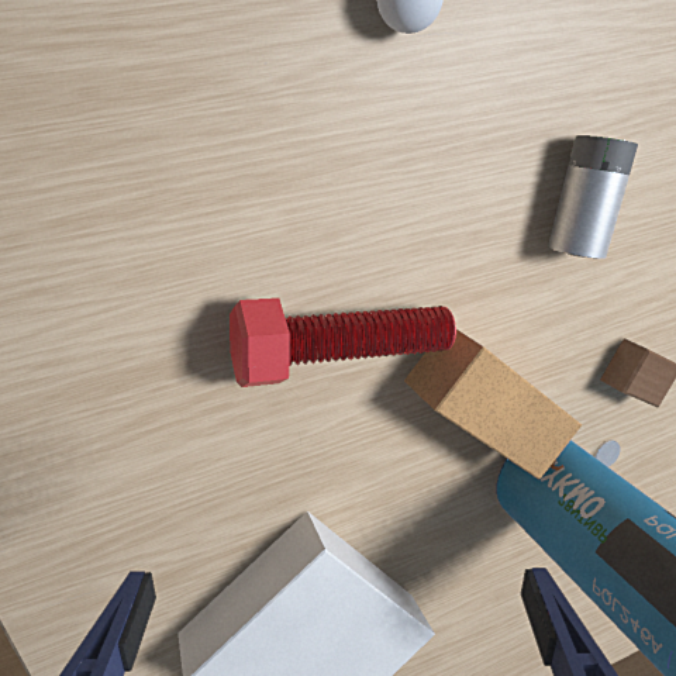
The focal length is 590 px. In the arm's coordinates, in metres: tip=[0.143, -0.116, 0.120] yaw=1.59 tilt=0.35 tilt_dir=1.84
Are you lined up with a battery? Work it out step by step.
Battery: pixel (592, 196)
Spot straight below the gripper: (226, 341)
Gap right in the picture ≈ 0.155 m
Gap up in the picture ≈ 0.056 m
Picture right, in the arm's axes = (cos(yaw), sin(yaw)) = (cos(1.59), sin(1.59)) = (-0.019, 1.000)
Picture up, in the arm's axes = (-sin(yaw), cos(yaw)) = (-1.000, -0.019)
Move = gap right · picture right + gap up · picture up = 0.155 · (-0.019, 1.000) + 0.056 · (-1.000, -0.019) = (-0.059, 0.154) m
Goal = tip + move = (0.143, -0.116) + (-0.059, 0.154) = (0.084, 0.038) m
Length of the move = √((-0.059)² + 0.154²) = 0.165 m
Lined up (within 0.02 m)? 0.165 ≥ 0.02, so no
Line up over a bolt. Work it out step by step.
Bolt: pixel (327, 337)
Spot straight below the gripper: (226, 341)
Gap right in the picture ≈ 0.036 m
Gap up in the picture ≈ 0.005 m
Picture right, in the arm's axes = (cos(yaw), sin(yaw)) = (cos(1.59), sin(1.59)) = (-0.019, 1.000)
Picture up, in the arm's axes = (-sin(yaw), cos(yaw)) = (-1.000, -0.019)
Move = gap right · picture right + gap up · picture up = 0.036 · (-0.019, 1.000) + 0.005 · (-1.000, -0.019) = (-0.006, 0.036) m
Goal = tip + move = (0.143, -0.116) + (-0.006, 0.036) = (0.137, -0.080) m
Length of the move = √((-0.006)² + 0.036²) = 0.036 m
Already lined up (within 0.02 m)? 0.036 ≥ 0.02, so no
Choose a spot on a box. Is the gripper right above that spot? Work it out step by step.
Box: pixel (493, 404)
Spot straight below the gripper: (226, 341)
Gap right in the picture ≈ 0.109 m
Gap up in the picture ≈ -0.031 m
Picture right, in the arm's axes = (cos(yaw), sin(yaw)) = (cos(1.59), sin(1.59)) = (-0.019, 1.000)
Picture up, in the arm's axes = (-sin(yaw), cos(yaw)) = (-1.000, -0.019)
Move = gap right · picture right + gap up · picture up = 0.109 · (-0.019, 1.000) + (-0.031) · (-1.000, -0.019) = (0.029, 0.110) m
Goal = tip + move = (0.143, -0.116) + (0.029, 0.110) = (0.172, -0.006) m
Length of the move = √(0.029² + 0.110²) = 0.114 m
Lined up (within 0.02 m)? 0.114 ≥ 0.02, so no
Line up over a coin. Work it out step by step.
Coin: pixel (607, 452)
Spot straight below the gripper: (226, 341)
Gap right in the picture ≈ 0.214 m
Gap up in the picture ≈ -0.095 m
Picture right, in the arm's axes = (cos(yaw), sin(yaw)) = (cos(1.59), sin(1.59)) = (-0.019, 1.000)
Picture up, in the arm's axes = (-sin(yaw), cos(yaw)) = (-1.000, -0.019)
Move = gap right · picture right + gap up · picture up = 0.214 · (-0.019, 1.000) + (-0.095) · (-1.000, -0.019) = (0.091, 0.216) m
Goal = tip + move = (0.143, -0.116) + (0.091, 0.216) = (0.234, 0.100) m
Length of the move = √(0.091² + 0.216²) = 0.234 m
Already lined up (within 0.02 m)? 0.234 ≥ 0.02, so no
